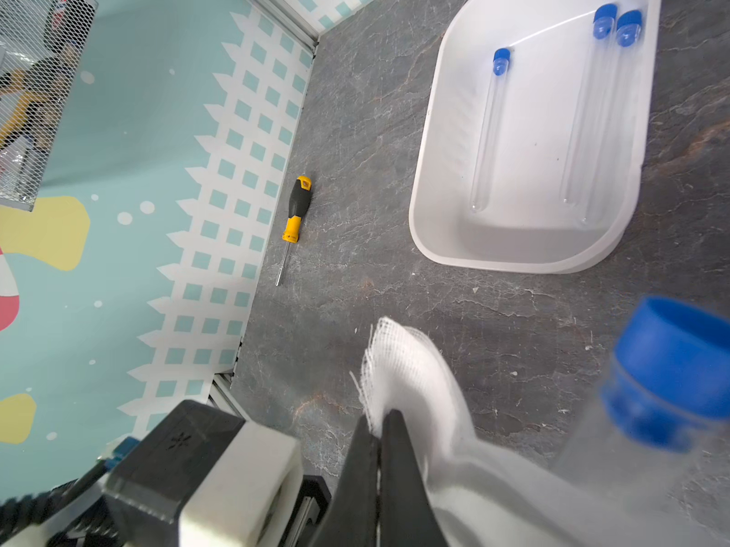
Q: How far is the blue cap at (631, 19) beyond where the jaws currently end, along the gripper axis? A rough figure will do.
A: Approx. 237 mm.
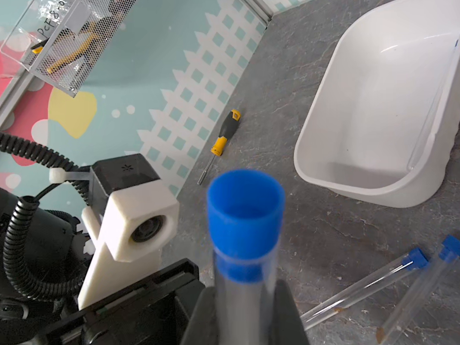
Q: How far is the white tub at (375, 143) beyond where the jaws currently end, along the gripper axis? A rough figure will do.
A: Approx. 273 mm.
